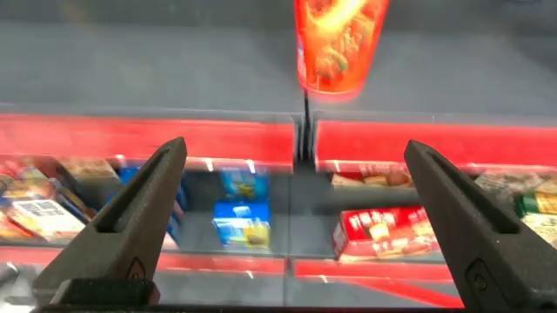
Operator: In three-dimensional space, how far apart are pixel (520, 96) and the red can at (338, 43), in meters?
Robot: About 0.176 m.
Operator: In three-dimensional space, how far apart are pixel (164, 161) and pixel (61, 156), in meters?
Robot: About 0.234 m.
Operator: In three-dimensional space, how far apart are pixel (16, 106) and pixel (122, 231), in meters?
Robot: About 0.271 m.
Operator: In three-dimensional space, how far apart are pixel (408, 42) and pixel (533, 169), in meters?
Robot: About 0.166 m.
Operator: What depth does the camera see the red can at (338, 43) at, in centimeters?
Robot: About 21.8 cm.
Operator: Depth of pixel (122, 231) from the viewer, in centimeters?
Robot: About 7.6 cm.
